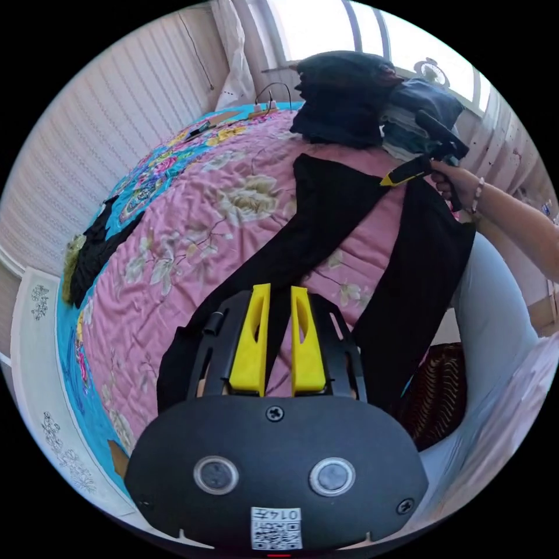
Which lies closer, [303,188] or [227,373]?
[227,373]

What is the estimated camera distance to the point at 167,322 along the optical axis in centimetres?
29.6

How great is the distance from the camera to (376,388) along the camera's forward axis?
0.673 ft

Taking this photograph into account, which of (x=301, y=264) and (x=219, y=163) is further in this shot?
(x=219, y=163)

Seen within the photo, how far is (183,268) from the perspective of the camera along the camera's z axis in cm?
34.3

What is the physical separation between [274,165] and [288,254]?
0.34m

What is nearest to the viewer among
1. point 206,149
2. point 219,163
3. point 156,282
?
point 156,282

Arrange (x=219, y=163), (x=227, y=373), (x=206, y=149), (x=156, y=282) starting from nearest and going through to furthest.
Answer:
(x=227, y=373)
(x=156, y=282)
(x=219, y=163)
(x=206, y=149)

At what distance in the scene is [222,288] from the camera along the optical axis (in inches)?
11.29

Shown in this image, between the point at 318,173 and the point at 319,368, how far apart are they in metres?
0.45

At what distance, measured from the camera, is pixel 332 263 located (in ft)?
0.94

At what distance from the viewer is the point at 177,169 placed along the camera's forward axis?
56.7 centimetres

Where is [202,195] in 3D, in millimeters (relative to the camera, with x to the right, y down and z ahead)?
(-237, -265, 415)

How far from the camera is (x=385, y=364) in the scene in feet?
0.70

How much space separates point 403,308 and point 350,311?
100 mm

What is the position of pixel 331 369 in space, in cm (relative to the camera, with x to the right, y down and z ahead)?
(2.2, 3.8, 6.5)

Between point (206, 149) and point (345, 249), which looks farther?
point (206, 149)

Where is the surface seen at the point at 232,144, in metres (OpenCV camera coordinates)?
(-0.213, -0.608, 0.539)

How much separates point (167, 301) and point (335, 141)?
0.70m

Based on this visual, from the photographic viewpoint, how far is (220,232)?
36.3 centimetres

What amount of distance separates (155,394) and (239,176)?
1.993 feet

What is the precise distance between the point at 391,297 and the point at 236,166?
1.845ft

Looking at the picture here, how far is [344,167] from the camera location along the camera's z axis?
1.193ft
